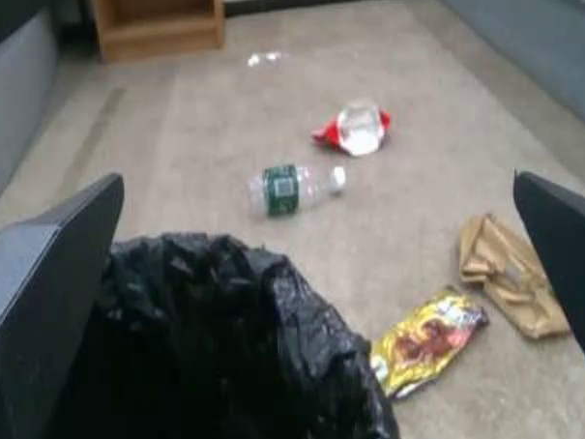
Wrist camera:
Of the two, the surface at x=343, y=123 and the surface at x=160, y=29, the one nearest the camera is the surface at x=343, y=123.
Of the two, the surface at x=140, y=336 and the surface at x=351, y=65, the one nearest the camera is the surface at x=140, y=336.
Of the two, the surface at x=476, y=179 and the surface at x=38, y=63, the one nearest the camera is the surface at x=476, y=179.
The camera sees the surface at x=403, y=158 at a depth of 95.5 cm.
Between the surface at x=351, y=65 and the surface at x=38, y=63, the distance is 85.4 cm.
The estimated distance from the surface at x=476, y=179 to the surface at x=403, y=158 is 14.1 cm.
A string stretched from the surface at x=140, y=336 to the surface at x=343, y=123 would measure 71.6 cm.
